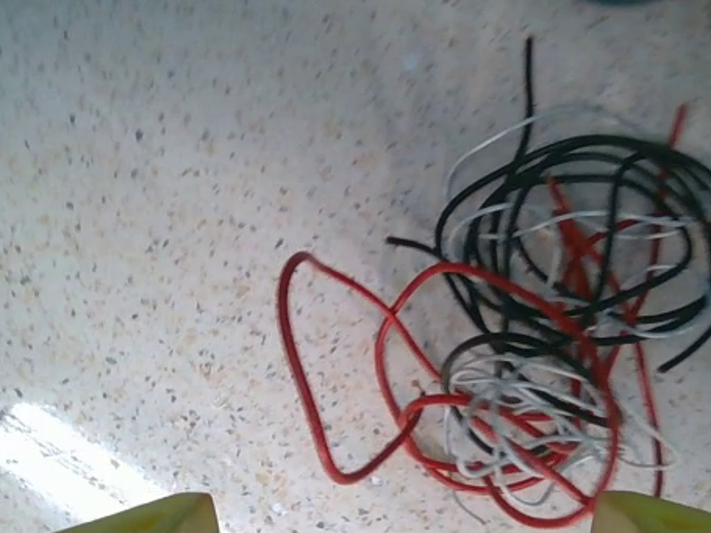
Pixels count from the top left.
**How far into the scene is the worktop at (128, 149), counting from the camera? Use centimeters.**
25.9

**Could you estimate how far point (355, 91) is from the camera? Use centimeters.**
26.1

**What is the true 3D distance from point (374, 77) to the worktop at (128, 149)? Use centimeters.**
10.6

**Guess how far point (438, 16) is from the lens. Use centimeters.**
26.4

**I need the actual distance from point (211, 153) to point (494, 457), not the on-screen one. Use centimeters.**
16.9

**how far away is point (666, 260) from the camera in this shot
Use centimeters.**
25.2

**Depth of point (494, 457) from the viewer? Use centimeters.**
23.9

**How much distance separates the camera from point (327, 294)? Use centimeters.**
25.3

